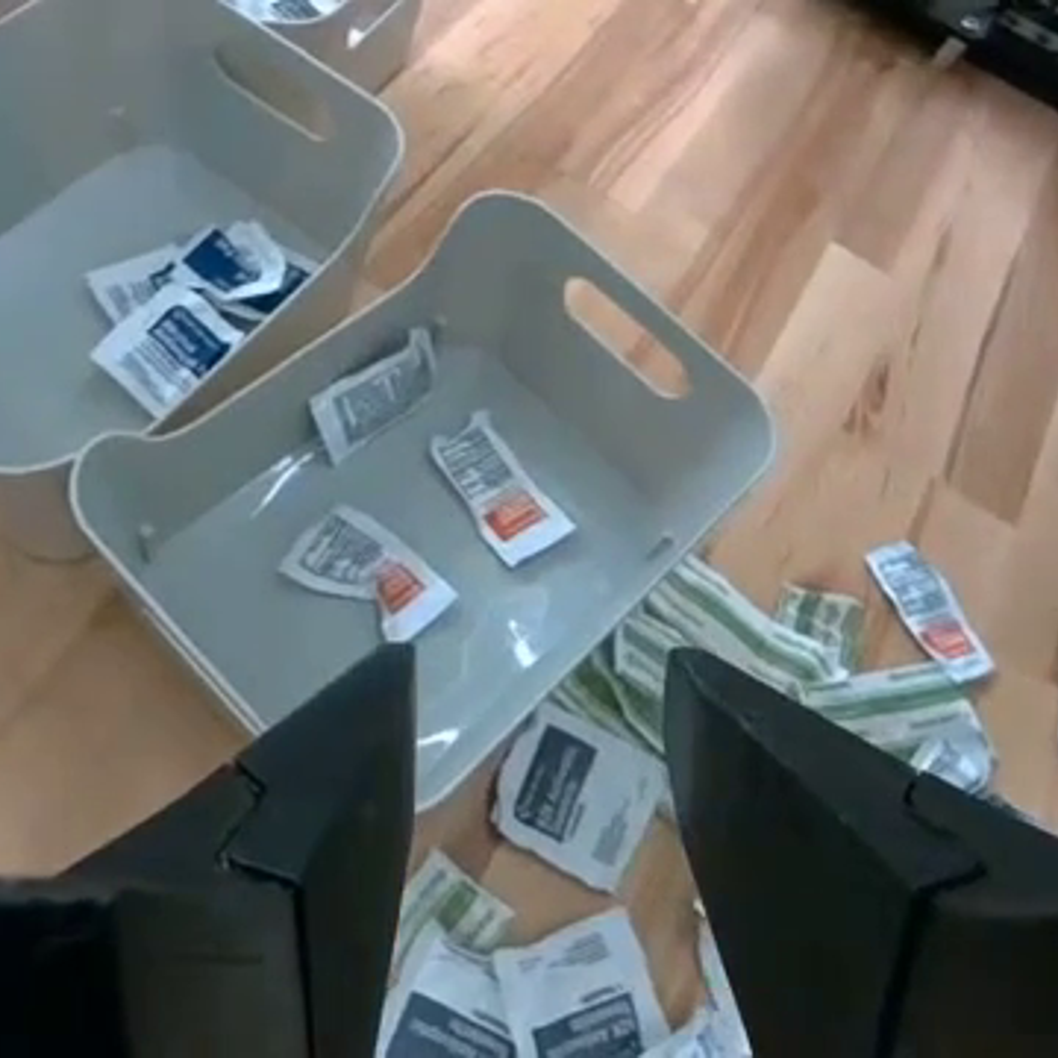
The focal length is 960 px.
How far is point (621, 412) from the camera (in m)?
0.36
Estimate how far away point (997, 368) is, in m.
0.46
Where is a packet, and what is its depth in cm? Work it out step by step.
Location: (521, 518)
Opposite edges: (455, 437), (542, 548)
Span in pixels = sqrt((542 - 455)**2 + (548 - 437)**2) = 141 px
True span ~ 5.6 cm
Distance = focal length * true span / span in pixels = 960 * 5.6 / 141 = 38.1 cm
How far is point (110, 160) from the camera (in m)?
0.40
